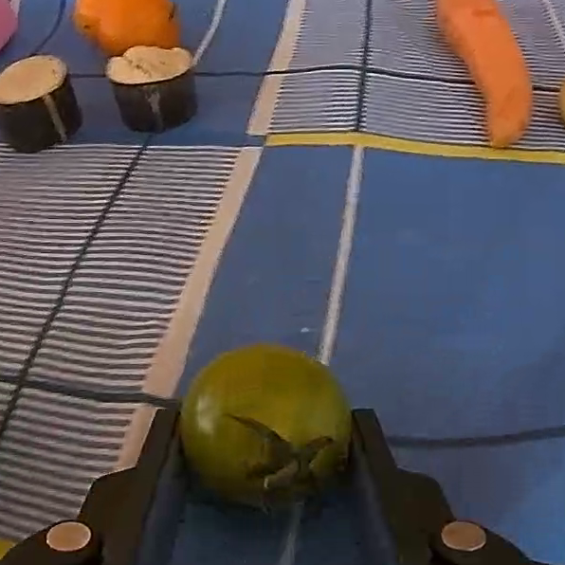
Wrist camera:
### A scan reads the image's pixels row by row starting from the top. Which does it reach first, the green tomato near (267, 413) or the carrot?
the carrot

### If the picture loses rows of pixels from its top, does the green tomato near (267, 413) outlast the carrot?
yes

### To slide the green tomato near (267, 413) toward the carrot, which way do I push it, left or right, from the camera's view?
right

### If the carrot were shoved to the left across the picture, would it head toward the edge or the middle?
the middle

